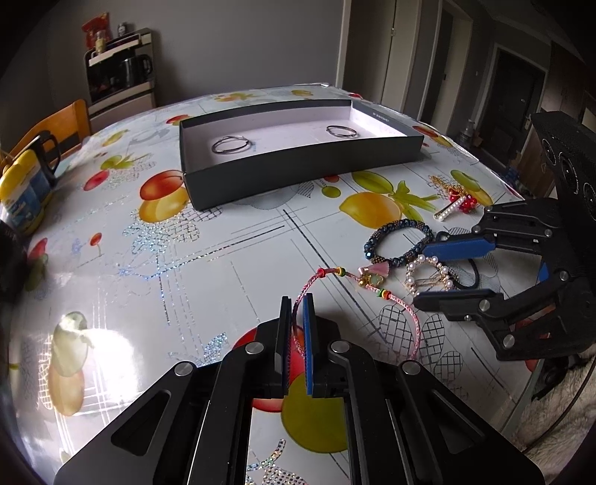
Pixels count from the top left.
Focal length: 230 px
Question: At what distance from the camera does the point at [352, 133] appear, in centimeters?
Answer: ~31.9 cm

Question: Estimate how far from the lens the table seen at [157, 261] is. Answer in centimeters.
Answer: ~15.2 cm

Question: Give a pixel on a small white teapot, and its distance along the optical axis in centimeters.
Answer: can't see any small white teapot

